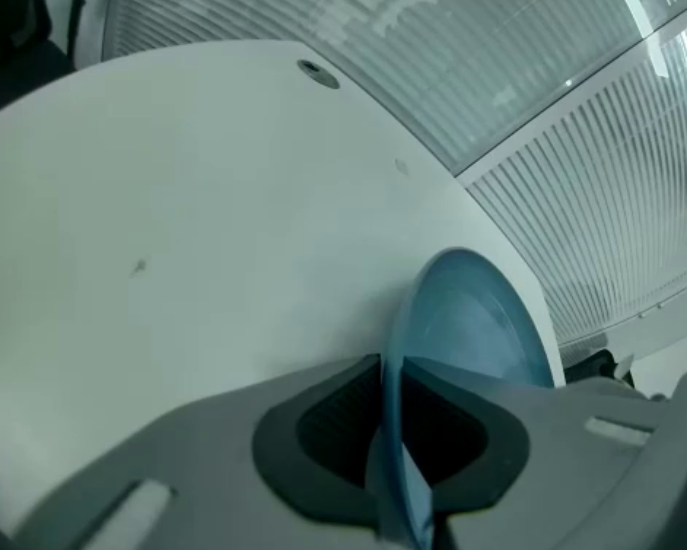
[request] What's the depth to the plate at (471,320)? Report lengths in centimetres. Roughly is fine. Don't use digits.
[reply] Seventeen centimetres.
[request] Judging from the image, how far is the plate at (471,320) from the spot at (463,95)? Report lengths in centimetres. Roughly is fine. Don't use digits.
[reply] Thirty-eight centimetres.
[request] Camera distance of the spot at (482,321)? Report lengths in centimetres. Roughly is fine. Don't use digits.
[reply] Seventeen centimetres.
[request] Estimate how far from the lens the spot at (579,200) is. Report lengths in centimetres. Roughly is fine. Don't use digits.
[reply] Thirty-one centimetres.
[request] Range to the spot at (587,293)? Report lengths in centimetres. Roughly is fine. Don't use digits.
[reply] Forty-nine centimetres.
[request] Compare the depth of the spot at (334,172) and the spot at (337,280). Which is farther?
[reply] The spot at (334,172).
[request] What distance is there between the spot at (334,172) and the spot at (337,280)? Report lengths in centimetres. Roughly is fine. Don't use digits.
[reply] Nine centimetres.
